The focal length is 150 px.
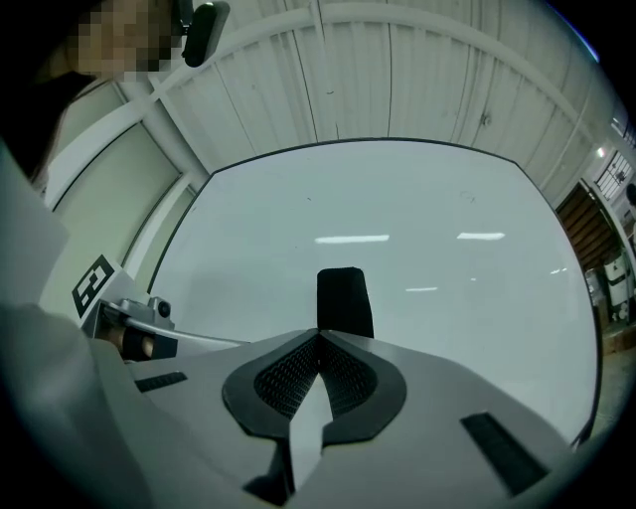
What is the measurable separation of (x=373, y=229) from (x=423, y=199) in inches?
5.05

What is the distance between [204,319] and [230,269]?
0.341ft

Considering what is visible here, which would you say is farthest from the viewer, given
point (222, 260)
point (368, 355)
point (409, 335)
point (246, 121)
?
point (246, 121)

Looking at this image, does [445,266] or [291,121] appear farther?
[291,121]

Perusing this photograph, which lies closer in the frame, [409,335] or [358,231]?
[409,335]

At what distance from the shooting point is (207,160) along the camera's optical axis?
146.5cm

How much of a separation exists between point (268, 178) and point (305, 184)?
5.09 inches

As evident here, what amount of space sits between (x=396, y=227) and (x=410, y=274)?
8.3 centimetres

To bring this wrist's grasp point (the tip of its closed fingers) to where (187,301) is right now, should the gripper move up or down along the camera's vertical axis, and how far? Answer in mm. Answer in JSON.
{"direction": "down", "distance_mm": 51}

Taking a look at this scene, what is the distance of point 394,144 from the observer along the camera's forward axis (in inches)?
14.05

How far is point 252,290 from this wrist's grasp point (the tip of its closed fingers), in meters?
0.15

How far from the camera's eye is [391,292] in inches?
7.16

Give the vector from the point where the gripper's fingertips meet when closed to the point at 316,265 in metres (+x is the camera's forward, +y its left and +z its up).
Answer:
(0.118, -0.003, 0.031)

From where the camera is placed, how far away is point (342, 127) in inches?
49.37

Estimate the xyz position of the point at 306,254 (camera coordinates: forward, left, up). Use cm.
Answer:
(23.8, 2.0, -0.4)

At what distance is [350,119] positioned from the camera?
117.8 centimetres

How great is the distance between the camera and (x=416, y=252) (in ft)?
0.66

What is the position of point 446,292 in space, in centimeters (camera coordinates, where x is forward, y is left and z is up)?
(16.3, -17.1, -5.6)

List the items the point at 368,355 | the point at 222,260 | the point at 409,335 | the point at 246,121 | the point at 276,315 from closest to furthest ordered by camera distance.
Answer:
the point at 368,355 < the point at 409,335 < the point at 276,315 < the point at 222,260 < the point at 246,121

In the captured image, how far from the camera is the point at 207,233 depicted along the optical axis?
32.8 cm

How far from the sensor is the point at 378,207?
254 mm

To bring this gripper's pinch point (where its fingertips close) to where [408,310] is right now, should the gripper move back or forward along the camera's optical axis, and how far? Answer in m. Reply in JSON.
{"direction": "forward", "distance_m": 0.060}

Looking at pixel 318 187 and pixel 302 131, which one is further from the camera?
pixel 302 131

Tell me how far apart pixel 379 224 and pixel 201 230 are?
0.43m

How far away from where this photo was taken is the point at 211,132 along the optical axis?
1187 mm

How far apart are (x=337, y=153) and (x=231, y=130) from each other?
1702 millimetres

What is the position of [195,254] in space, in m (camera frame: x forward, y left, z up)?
(0.303, 0.301, -0.006)
